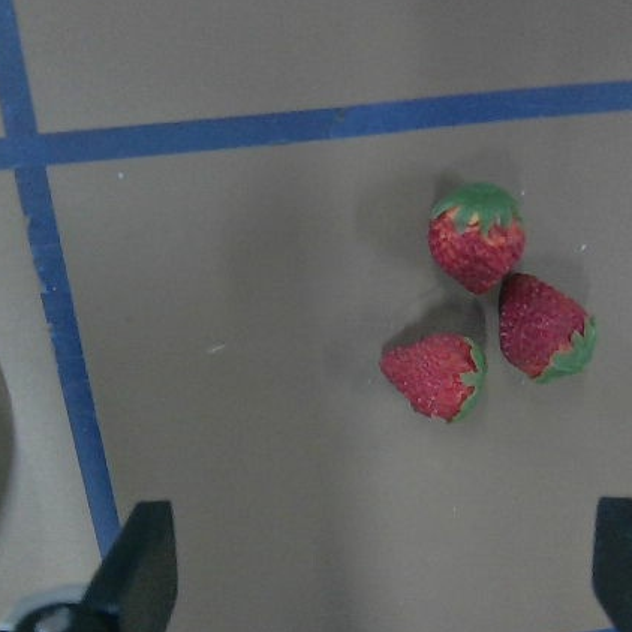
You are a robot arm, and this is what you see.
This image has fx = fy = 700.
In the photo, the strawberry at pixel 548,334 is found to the right of the gripper.
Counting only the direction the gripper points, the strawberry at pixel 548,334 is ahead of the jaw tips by 8.4 cm.
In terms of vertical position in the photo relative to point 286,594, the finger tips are further up.
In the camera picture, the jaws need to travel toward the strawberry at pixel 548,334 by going up.
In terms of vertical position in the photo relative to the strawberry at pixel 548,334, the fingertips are further down.
